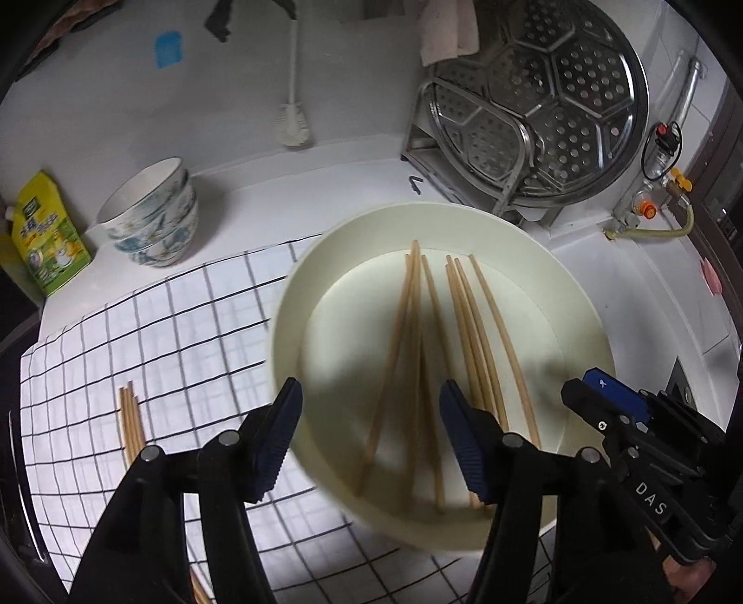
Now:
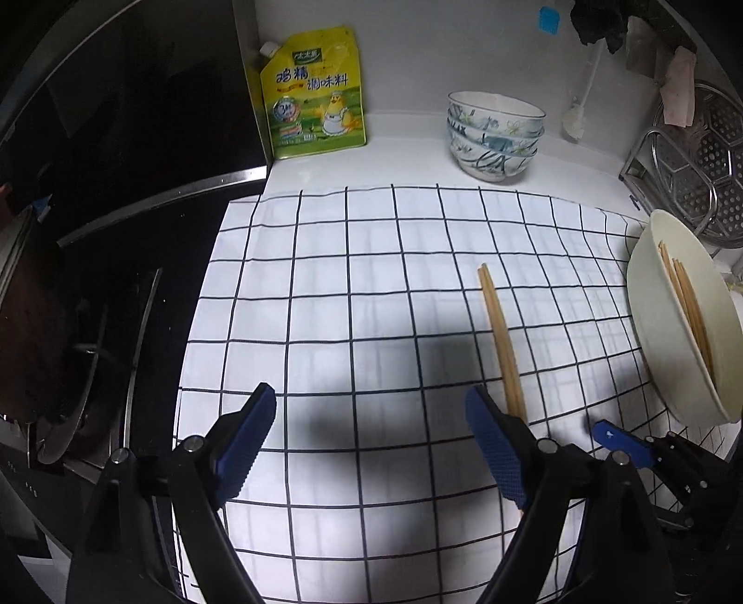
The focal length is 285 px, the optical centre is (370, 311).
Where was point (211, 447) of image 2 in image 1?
on the gripper
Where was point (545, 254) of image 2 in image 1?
[190, 346]
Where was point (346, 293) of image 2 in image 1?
[66, 425]
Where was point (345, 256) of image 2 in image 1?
[63, 395]
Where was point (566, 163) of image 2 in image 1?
[301, 177]
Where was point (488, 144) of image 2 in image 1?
[127, 247]
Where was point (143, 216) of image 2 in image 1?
out of view
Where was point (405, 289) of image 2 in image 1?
[87, 417]
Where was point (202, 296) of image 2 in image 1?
[22, 435]
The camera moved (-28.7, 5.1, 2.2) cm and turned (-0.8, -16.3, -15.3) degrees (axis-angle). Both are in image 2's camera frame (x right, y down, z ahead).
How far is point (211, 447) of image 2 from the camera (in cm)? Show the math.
Match in image 1: it moves with the camera, so can't triangulate
Depth by eye ≈ 6.8 cm
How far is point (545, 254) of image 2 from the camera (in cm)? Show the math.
Match in image 1: (190, 346)
Lens distortion: too large to triangulate
Depth by eye ≈ 25.1 cm
